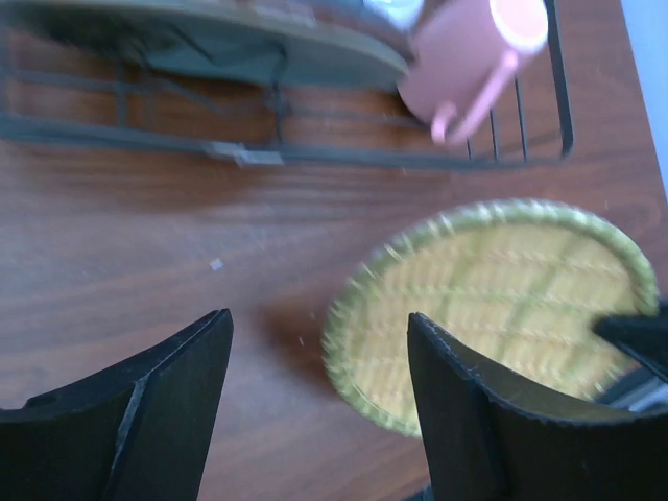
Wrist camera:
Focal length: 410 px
Operator: I'd like the distance from the camera to the point at (117, 447). Measure in inches.
Robot: 2.8
Operator: I'd like the distance from the camera to the point at (529, 125). Measure in inches.
Robot: 18.6
Operator: I'd like the distance from the camera to the point at (122, 254). Measure in inches.
Robot: 10.8
Operator: I'd like the distance from the camera to the point at (150, 461). Measure in inches.
Robot: 3.3
Operator: I'd like the distance from the camera to the point at (464, 244). Measure in inches.
Robot: 7.4
Operator: I'd like the distance from the camera to the point at (238, 31). Measure in inches.
Robot: 8.2
